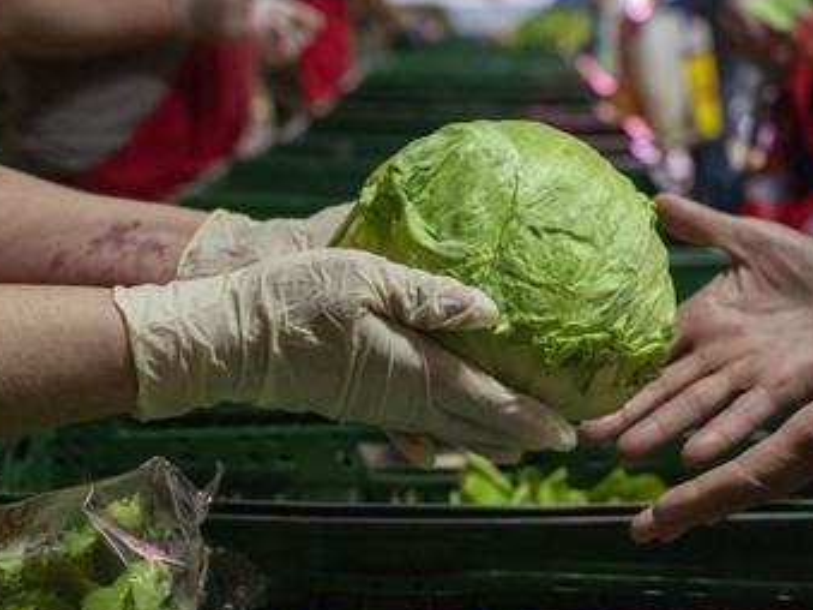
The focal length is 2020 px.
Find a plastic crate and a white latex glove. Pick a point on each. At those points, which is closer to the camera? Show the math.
Plastic crate: at (372, 469), depth ≈ 116.0 cm
White latex glove: at (329, 351), depth ≈ 87.3 cm
Compare the depths: 87.3 < 116.0
Answer: white latex glove
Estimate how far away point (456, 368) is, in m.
0.891
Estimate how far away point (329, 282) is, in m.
0.867
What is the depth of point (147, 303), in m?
0.851
